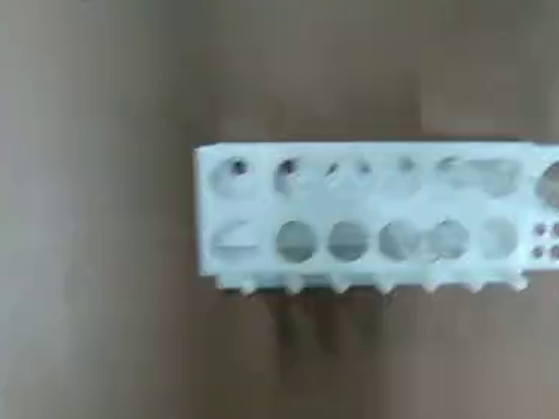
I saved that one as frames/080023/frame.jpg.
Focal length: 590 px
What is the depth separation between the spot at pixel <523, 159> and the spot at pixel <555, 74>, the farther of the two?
Estimated 8.5 cm.
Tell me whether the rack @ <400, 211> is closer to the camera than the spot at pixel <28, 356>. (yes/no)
yes
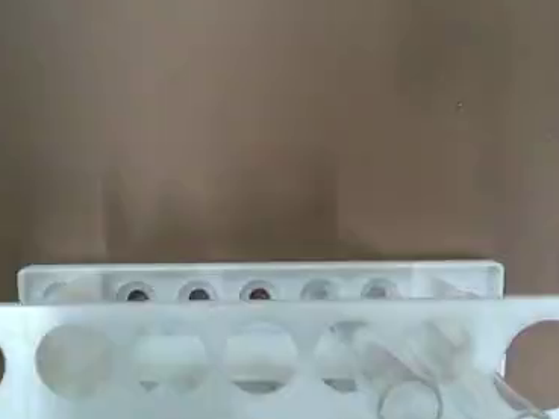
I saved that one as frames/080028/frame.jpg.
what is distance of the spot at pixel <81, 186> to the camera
Looks like 26.3 cm.
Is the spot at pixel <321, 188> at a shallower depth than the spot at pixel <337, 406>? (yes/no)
no
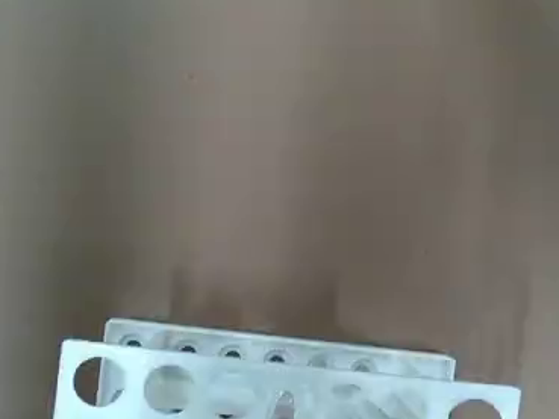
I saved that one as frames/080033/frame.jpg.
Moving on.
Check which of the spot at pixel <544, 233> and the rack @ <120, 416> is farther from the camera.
The spot at pixel <544, 233>, by depth.
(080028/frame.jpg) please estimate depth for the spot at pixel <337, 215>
The depth is 26.8 cm.
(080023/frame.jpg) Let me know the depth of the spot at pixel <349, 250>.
The spot at pixel <349, 250> sits about 32.0 cm away.
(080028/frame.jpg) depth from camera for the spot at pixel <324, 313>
Estimated at 17.6 cm.
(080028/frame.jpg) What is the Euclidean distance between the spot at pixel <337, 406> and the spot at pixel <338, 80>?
14.8 cm or so.
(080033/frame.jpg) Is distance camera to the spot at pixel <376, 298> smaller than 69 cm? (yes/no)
yes
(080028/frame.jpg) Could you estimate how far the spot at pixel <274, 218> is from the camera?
It's roughly 26.7 cm from the lens.
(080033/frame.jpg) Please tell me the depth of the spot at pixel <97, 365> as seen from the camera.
Looks like 33.4 cm.
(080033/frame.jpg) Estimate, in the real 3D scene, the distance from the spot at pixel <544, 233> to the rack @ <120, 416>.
Around 28.4 cm, point to point.
